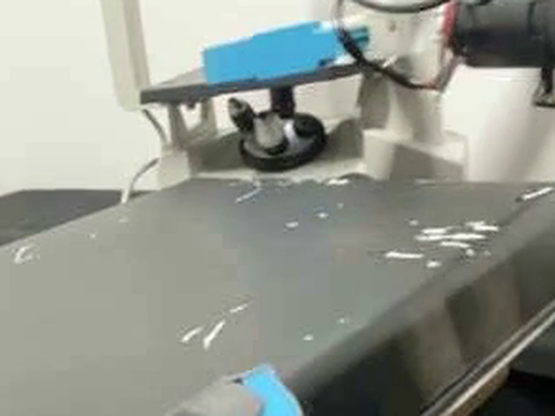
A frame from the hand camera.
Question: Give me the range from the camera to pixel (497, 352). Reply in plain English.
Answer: Along the camera's viewing axis, pixel (497, 352) is 34.4 centimeters out.

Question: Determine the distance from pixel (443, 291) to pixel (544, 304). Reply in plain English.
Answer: A straight line from pixel (443, 291) to pixel (544, 304) would be 8.5 centimeters long.

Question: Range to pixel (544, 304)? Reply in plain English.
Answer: Pixel (544, 304) sits 38.2 centimeters from the camera.

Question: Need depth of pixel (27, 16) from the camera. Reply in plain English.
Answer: The camera sees pixel (27, 16) at a depth of 106.0 centimeters.

